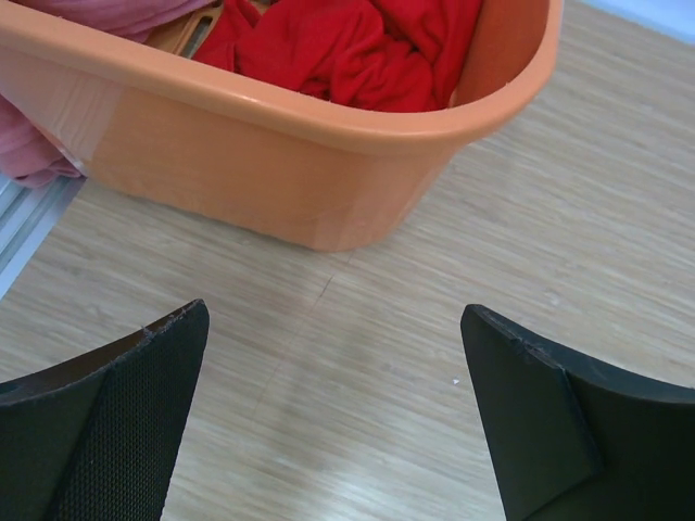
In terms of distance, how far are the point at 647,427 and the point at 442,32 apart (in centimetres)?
27.1

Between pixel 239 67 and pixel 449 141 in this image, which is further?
pixel 239 67

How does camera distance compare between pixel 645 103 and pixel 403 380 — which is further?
pixel 645 103

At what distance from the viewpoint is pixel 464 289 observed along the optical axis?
29.7 cm

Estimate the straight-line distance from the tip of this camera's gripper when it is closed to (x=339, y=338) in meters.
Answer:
0.128

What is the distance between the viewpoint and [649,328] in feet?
1.002

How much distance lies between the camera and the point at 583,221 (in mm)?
330

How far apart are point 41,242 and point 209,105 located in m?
0.203

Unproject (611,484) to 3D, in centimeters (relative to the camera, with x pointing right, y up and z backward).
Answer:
(4.5, -3.8, -7.2)

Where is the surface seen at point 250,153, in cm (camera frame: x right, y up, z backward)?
(-3.9, 4.3, -16.9)

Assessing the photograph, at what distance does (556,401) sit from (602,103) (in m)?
0.382

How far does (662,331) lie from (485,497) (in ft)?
0.590

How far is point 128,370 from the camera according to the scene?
93 mm

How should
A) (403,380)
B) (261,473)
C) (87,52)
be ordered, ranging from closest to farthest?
(87,52)
(261,473)
(403,380)

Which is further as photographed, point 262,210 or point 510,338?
point 262,210

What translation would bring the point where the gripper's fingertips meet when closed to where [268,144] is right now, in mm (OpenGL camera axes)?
(-27, 62, -10)

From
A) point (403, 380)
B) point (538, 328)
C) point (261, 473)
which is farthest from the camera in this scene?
point (538, 328)

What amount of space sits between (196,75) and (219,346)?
6.81 inches

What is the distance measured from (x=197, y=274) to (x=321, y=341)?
0.092 metres

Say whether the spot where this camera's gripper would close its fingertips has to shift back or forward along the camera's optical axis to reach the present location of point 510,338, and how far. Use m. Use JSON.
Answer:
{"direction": "back", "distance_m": 0.038}

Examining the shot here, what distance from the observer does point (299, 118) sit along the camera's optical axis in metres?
0.130

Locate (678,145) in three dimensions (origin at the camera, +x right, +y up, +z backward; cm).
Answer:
(29.0, 10.3, -37.1)

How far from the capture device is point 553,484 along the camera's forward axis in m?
0.090

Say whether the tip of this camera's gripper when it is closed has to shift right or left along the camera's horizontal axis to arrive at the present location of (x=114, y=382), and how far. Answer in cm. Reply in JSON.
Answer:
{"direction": "left", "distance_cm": 4.5}

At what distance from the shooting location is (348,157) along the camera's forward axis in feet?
0.502

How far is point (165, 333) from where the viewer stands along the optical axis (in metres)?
0.114

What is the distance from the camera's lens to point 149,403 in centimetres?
10.4
